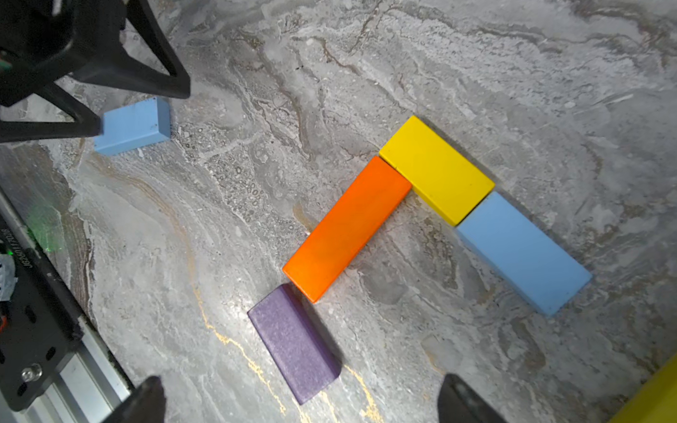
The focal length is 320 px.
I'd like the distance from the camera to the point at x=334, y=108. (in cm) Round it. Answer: 23 centimetres
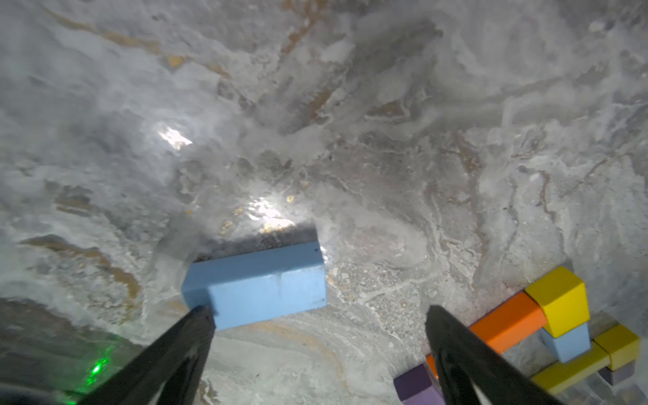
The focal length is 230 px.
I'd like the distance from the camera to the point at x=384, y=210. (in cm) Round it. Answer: 11 centimetres
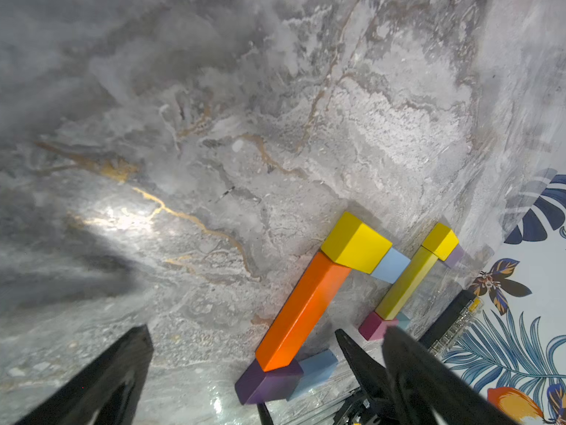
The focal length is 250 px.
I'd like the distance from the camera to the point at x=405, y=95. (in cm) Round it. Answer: 15 centimetres
